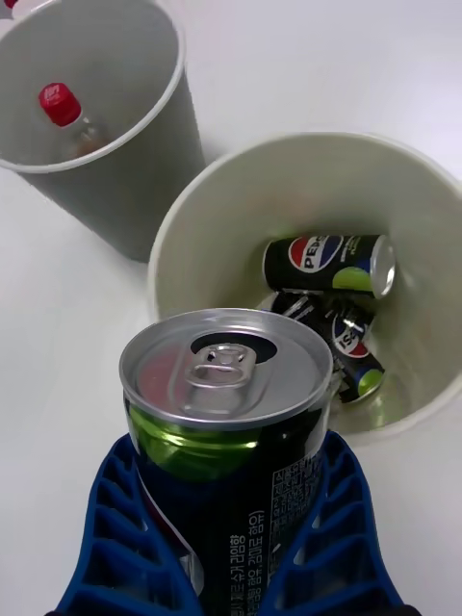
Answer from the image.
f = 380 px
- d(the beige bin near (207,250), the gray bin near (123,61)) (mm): 257
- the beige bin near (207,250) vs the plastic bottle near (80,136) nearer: beige bin
